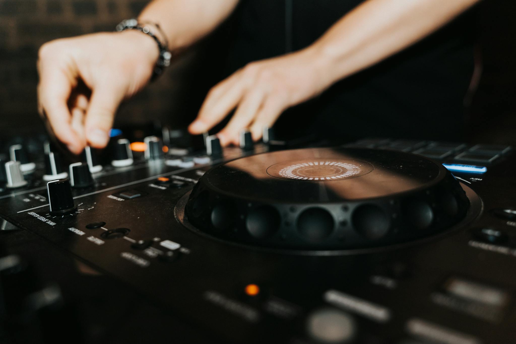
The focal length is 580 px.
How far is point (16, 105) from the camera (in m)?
0.75
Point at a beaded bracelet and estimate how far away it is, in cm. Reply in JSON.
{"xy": [161, 46], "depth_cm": 57.6}
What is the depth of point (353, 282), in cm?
25.6
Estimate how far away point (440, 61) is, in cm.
63.5
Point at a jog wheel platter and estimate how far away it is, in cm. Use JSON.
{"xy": [327, 199], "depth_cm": 28.3}
